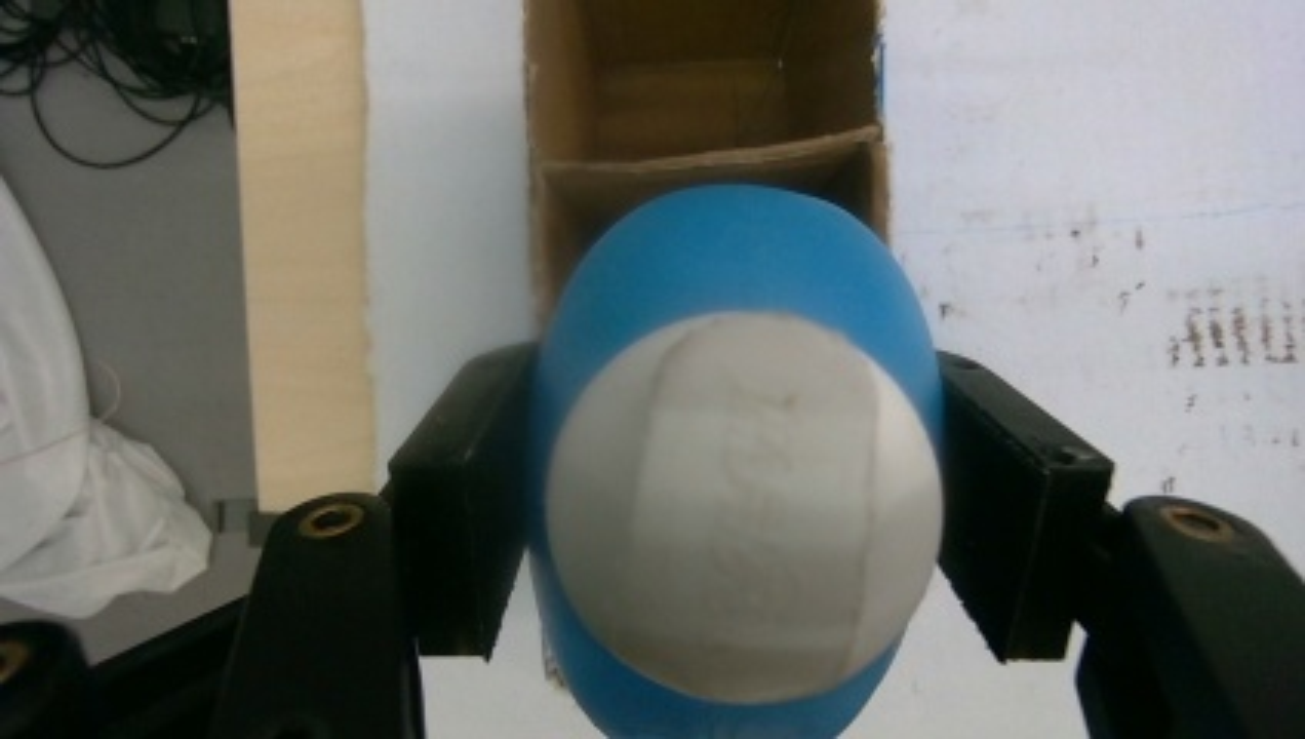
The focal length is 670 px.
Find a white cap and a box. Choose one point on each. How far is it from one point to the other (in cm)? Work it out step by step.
White cap: pixel (746, 488), depth ≈ 6.7 cm
Box: pixel (690, 90), depth ≈ 34.3 cm
Offset in the image plane ≈ 15.6 cm
Depth offset = 34.3 - 6.7 = 27.6 cm
Total distance = √(offset in the image plane² + depth offset²) = √(15.6² + 27.6²) = 31.7 cm
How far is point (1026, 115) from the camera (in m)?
0.338
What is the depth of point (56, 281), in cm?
107.6
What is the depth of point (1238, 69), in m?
0.331
